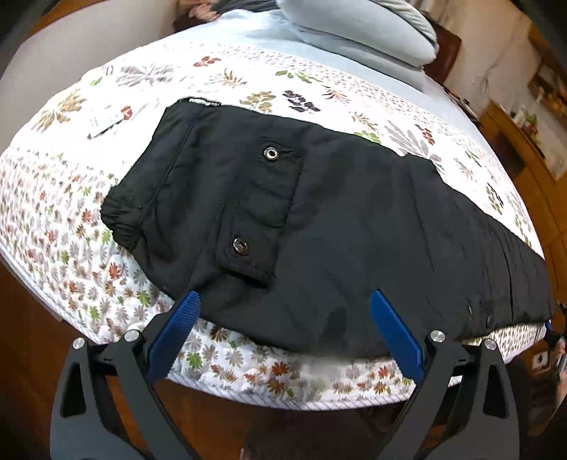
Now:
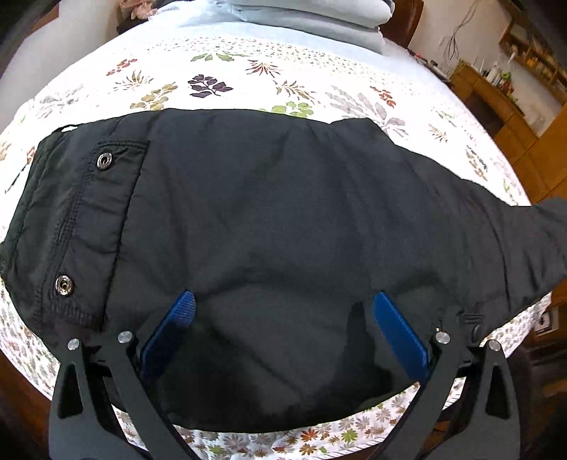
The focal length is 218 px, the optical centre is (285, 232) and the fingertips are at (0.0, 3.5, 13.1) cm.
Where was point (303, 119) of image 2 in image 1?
[395, 153]
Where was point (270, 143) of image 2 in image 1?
[382, 169]
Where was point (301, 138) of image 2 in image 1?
[398, 168]
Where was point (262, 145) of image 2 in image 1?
[377, 169]
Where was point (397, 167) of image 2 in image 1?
[444, 200]
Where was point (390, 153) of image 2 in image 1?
[440, 189]
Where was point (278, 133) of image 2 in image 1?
[386, 162]
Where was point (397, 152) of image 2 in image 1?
[444, 188]
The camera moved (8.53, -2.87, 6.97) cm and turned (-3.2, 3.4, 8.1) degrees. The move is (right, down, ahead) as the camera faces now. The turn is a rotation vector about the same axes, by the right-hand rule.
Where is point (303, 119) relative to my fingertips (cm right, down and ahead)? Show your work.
Match in image 1: (395, 153)
Lens distortion: too large to triangulate
Depth ~ 16.7 cm
Right of the camera ~ 1.5 cm
Down from the camera ~ -9.6 cm
From the fingertips = (right, down, depth) - fingertips = (1.5, -9.6, 16.7) - (0.0, 3.5, 13.1) = (1.5, -13.1, 3.6) cm
Between the fingers? no
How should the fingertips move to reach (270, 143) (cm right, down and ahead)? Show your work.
Match in image 1: (382, 169)
Lens distortion: too large to triangulate
Depth ~ 14.5 cm
Right of the camera ~ -1.0 cm
Down from the camera ~ -6.4 cm
From the fingertips = (right, down, depth) - fingertips = (-1.0, -6.4, 14.5) - (0.0, 3.5, 13.1) = (-1.0, -9.9, 1.4) cm
Between the fingers? no
